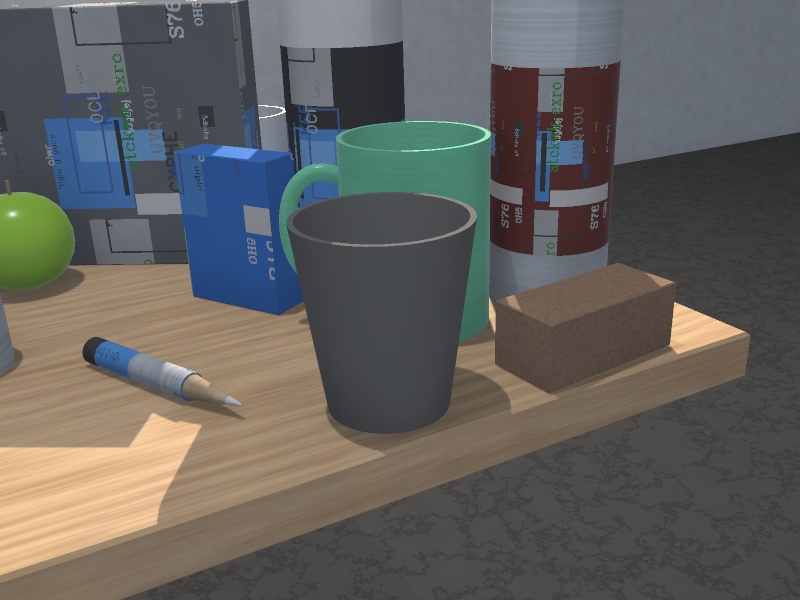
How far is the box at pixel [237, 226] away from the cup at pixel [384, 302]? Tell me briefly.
Roughly 19.6cm.

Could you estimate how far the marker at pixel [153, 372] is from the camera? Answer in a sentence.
It's roughly 43.7cm from the lens.

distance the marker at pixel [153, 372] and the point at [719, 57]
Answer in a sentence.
The distance is about 478.9cm.

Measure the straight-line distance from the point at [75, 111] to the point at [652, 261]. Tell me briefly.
Around 274.0cm.

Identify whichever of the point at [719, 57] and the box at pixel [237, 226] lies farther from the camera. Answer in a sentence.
The point at [719, 57] is the more distant one.

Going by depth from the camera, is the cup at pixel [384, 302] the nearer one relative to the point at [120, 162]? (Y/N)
Y

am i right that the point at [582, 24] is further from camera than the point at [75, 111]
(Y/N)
N

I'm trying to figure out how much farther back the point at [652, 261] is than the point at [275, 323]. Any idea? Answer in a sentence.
I'd say 255.3cm.

